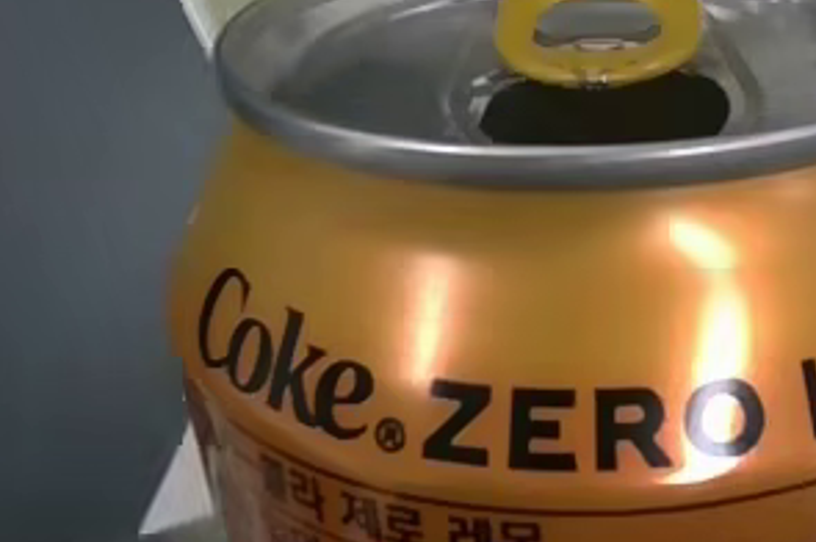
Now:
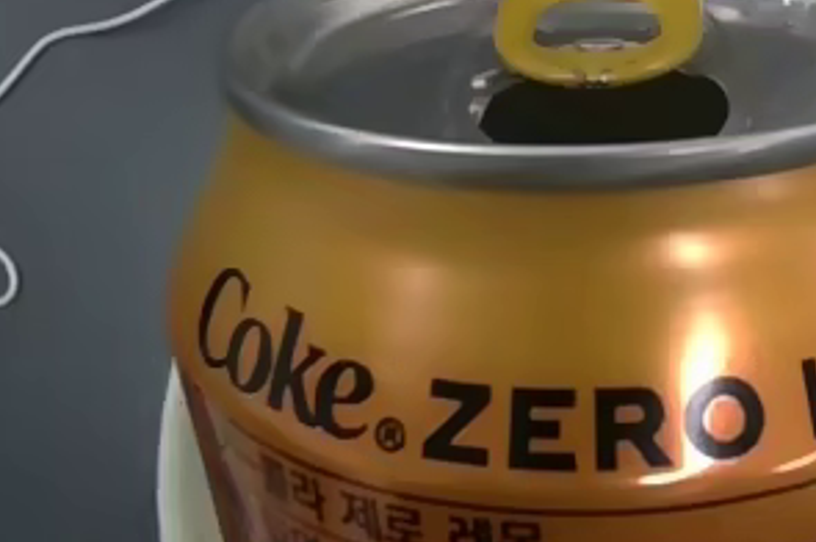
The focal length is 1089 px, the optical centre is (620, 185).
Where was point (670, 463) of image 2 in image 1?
moved
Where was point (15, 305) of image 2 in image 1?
out of view
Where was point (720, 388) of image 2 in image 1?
moved
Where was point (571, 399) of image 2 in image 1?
moved
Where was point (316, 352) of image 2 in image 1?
on the gripper
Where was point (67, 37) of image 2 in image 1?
out of view
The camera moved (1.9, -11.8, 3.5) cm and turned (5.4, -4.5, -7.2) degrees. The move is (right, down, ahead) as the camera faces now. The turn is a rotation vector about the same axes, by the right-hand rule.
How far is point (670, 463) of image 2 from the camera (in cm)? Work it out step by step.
In image 1: it moved, so can't triangulate
Depth ≈ 6.6 cm
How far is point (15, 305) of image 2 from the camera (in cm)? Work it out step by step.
In image 1: out of view, so can't triangulate
Depth ≈ 125.7 cm
